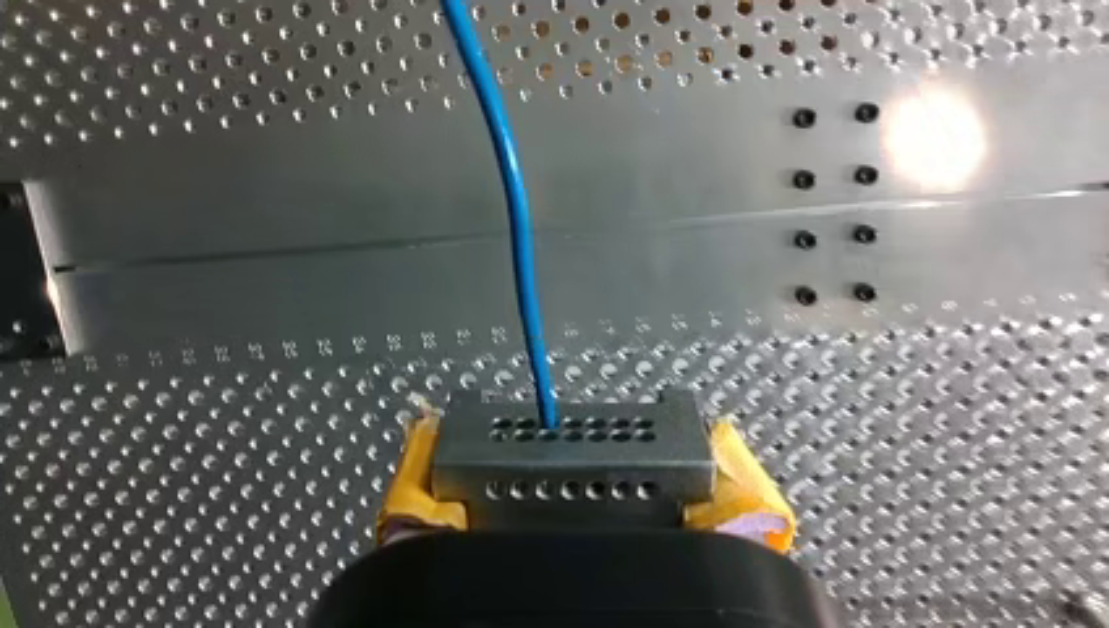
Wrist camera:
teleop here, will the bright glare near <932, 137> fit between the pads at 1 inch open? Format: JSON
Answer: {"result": false}
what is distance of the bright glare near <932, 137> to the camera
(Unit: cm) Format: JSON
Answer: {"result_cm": 39.5}
